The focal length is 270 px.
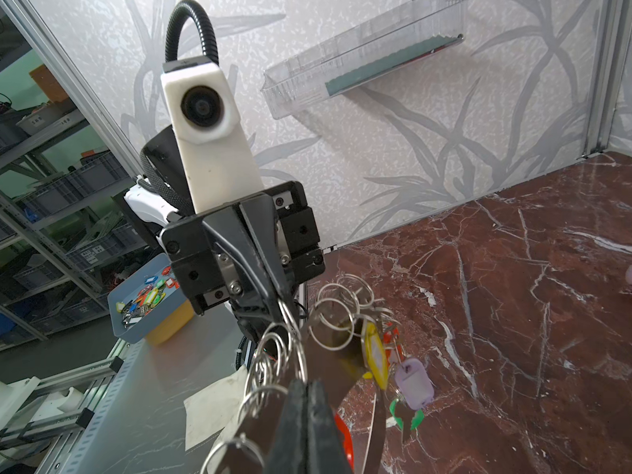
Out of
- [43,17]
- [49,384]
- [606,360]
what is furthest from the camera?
[49,384]

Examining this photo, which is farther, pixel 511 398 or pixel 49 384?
pixel 49 384

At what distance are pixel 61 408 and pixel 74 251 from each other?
6.837 ft

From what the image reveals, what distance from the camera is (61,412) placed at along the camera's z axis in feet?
1.946

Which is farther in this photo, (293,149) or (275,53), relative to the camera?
(293,149)

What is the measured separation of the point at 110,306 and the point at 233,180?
75.1cm

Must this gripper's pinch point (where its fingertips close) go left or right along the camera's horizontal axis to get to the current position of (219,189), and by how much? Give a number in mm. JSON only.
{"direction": "left", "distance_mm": 60}

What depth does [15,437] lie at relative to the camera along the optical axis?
573 mm

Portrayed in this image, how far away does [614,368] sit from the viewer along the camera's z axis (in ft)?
1.086

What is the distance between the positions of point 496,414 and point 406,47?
525 millimetres

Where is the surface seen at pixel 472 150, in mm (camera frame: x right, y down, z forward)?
(378, -197, 671)

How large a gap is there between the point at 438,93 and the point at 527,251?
1.164 ft

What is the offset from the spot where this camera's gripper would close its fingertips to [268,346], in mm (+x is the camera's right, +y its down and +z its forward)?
(-19, 2, 43)

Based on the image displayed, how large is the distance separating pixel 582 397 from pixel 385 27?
61.5cm

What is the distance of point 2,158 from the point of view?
68.76 inches

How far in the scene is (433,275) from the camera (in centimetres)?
52.4

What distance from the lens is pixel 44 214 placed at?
78.89 inches

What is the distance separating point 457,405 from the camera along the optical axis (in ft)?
1.168

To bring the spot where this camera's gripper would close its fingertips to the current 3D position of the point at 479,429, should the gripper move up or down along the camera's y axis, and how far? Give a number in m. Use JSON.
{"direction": "down", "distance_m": 0.166}

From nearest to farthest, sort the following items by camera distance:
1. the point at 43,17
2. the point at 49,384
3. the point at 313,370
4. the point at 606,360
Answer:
the point at 313,370, the point at 606,360, the point at 43,17, the point at 49,384

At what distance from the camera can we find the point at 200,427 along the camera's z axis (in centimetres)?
44.5

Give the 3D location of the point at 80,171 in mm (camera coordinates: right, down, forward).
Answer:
(-1683, -439, 1823)

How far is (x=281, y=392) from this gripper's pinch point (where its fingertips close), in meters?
0.019

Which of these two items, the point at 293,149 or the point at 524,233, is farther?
the point at 293,149

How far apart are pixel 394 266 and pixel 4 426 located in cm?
99.7

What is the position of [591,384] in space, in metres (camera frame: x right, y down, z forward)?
(0.321, 0.161, 0.327)

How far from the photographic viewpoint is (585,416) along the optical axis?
1.013 ft
